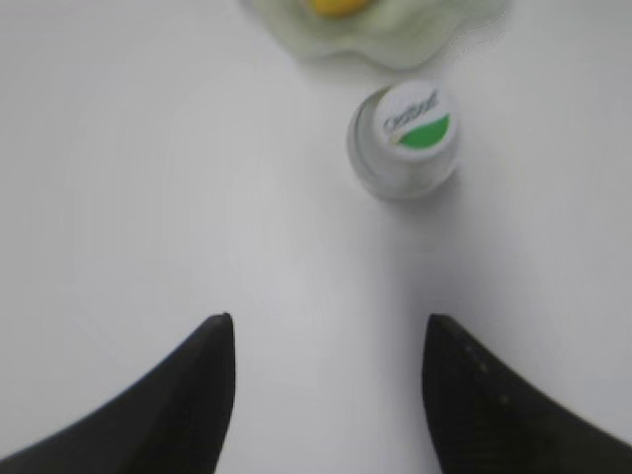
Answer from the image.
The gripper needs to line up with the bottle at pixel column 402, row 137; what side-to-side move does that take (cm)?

For the fingers to line up with the bottle at pixel column 402, row 137, the hand should shift 3.0 cm to the right.

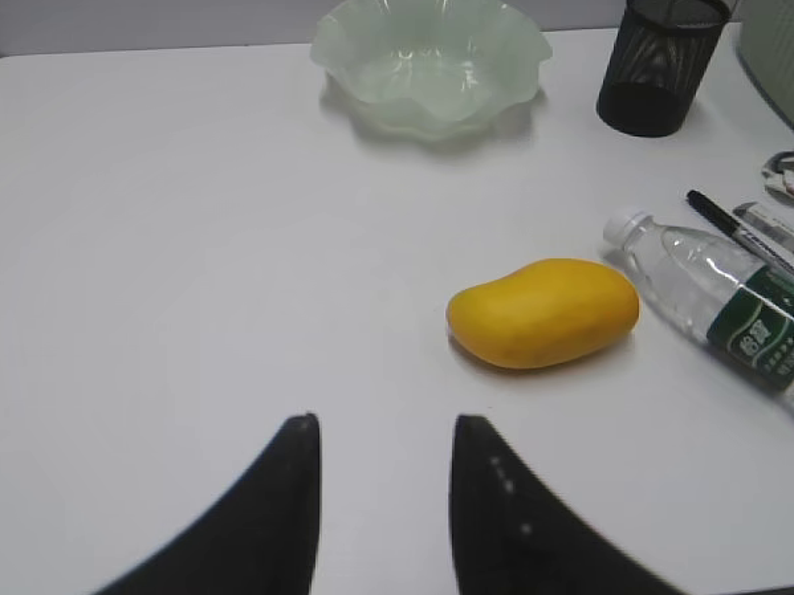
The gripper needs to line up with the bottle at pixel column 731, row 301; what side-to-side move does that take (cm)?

For the fingers to line up with the bottle at pixel column 731, row 301, the hand should shift 21.6 cm to the right.

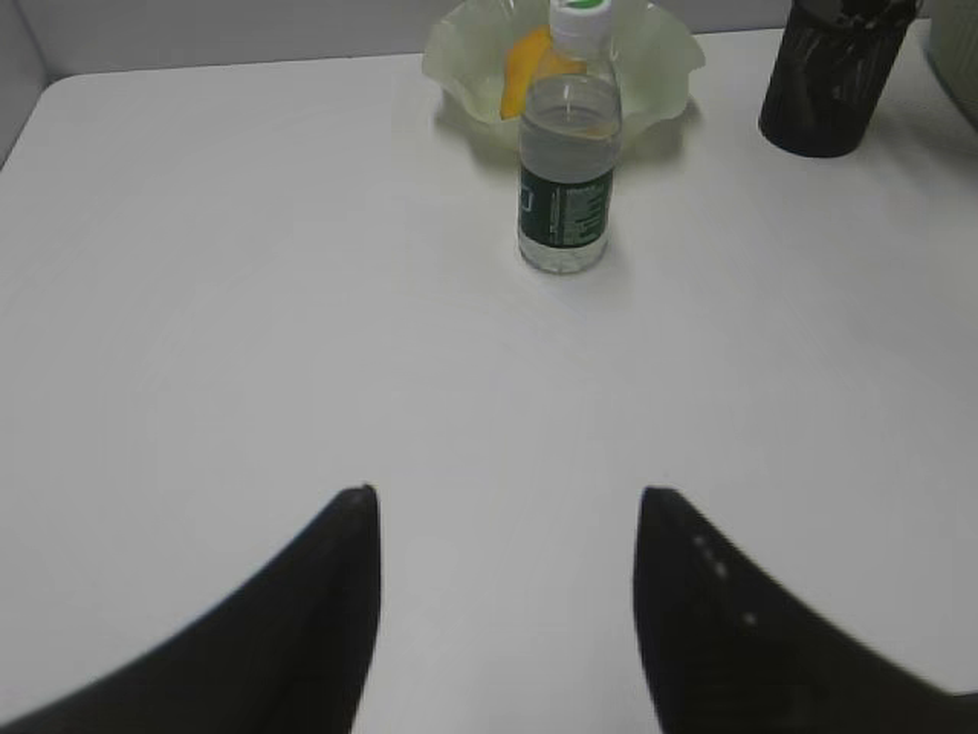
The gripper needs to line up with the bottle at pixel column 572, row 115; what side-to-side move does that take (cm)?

For the fingers to line up with the bottle at pixel column 572, row 115, the hand should shift 4.1 cm to the right.

